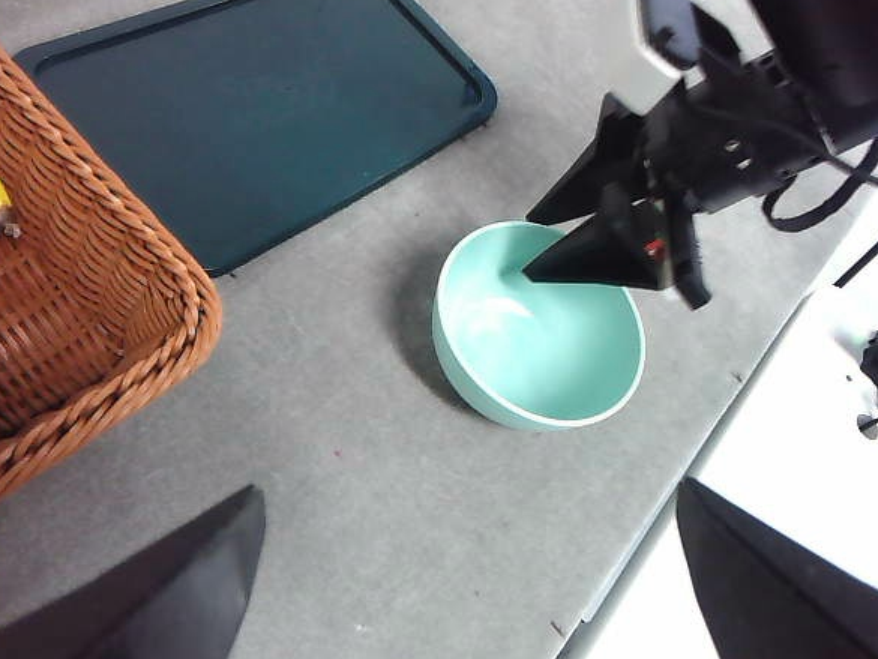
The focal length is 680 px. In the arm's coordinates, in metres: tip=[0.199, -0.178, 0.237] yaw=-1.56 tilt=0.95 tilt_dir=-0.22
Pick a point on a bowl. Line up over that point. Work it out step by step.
Bowl: pixel (544, 358)
Spot straight below the gripper: (324, 653)
Error right in the image ≈ 0.111 m
Error up in the image ≈ 0.164 m
Image right, in the arm's axes = (cos(yaw), sin(yaw)) = (cos(-1.56), sin(-1.56)) = (0.011, -1.000)
Image up, in the arm's axes = (-sin(yaw), cos(yaw)) = (1.000, 0.011)
Move = error right · image right + error up · image up = 0.111 · (0.011, -1.000) + 0.164 · (1.000, 0.011) = (0.165, -0.109) m
Target = tip + move = (0.199, -0.178) + (0.165, -0.109) = (0.364, -0.287) m
Distance to move = √(0.165² + (-0.109)²) = 0.198 m
Lined up before the move (within 0.02 m)? 0.198 ≥ 0.02, so no
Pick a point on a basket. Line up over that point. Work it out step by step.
Basket: pixel (99, 312)
Spot straight below the gripper: (324, 653)
Error right in the image ≈ -0.121 m
Error up in the image ≈ 0.134 m
Image right, in the arm's axes = (cos(yaw), sin(yaw)) = (cos(-1.56), sin(-1.56)) = (0.011, -1.000)
Image up, in the arm's axes = (-sin(yaw), cos(yaw)) = (1.000, 0.011)
Move = error right · image right + error up · image up = -0.121 · (0.011, -1.000) + 0.134 · (1.000, 0.011) = (0.133, 0.122) m
Target = tip + move = (0.199, -0.178) + (0.133, 0.122) = (0.332, -0.056) m
Distance to move = √(0.133² + 0.122²) = 0.180 m
Lined up before the move (within 0.02 m)? 0.180 ≥ 0.02, so no
